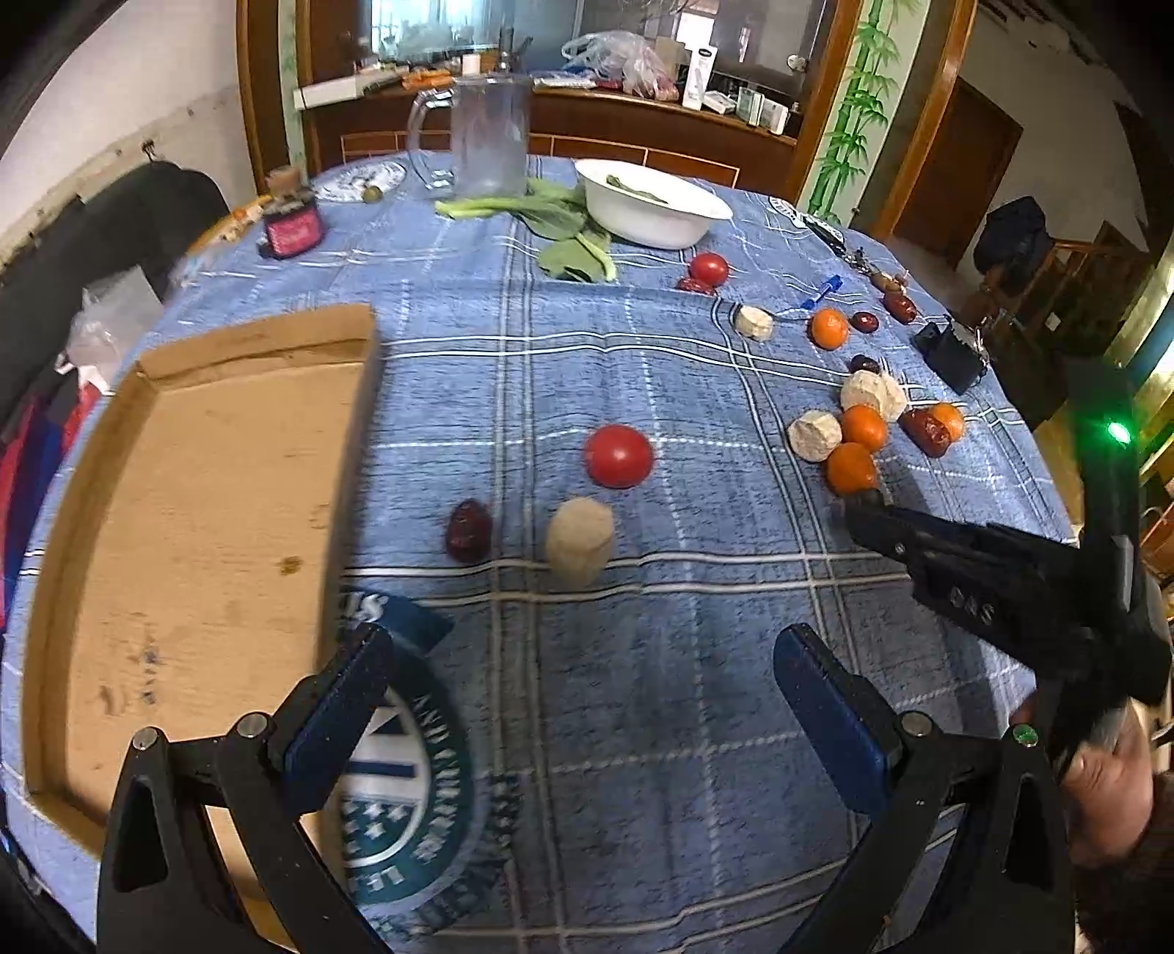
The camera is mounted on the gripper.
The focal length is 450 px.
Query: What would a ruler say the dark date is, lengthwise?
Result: Approx. 2.9 cm
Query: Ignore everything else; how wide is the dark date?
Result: Approx. 2.0 cm
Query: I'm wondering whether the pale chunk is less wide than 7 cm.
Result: Yes
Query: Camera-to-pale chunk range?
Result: Approx. 16.8 cm
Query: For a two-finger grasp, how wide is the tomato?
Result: Approx. 3.4 cm
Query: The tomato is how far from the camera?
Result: Approx. 20.3 cm
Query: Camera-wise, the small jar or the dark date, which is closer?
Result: The dark date
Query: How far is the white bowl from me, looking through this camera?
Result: Approx. 31.2 cm
